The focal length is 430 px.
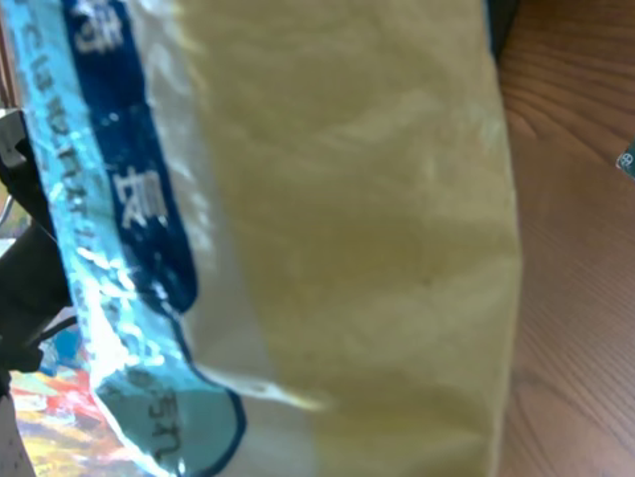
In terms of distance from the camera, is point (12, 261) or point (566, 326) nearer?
point (12, 261)

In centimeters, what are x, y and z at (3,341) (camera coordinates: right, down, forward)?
(-22.2, 7.3, 29.5)

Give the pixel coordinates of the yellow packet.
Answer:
(338, 227)

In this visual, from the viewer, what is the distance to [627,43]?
0.307 meters

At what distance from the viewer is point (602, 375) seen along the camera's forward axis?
32.7 cm

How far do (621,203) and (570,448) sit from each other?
0.202 metres

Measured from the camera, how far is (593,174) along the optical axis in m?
0.333

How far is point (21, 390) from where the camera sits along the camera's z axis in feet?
3.282

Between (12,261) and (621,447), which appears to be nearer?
(12,261)

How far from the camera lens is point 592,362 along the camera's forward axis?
336 millimetres

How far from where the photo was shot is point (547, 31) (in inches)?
14.74

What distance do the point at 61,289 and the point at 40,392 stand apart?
931 millimetres

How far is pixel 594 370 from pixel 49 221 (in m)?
0.409

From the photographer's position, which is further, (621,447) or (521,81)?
(521,81)

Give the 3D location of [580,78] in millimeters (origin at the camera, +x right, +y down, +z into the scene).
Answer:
(209, -127, 344)

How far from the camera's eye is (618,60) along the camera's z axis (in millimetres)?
313

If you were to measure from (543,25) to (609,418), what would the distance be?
0.325m

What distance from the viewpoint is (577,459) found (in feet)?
1.142
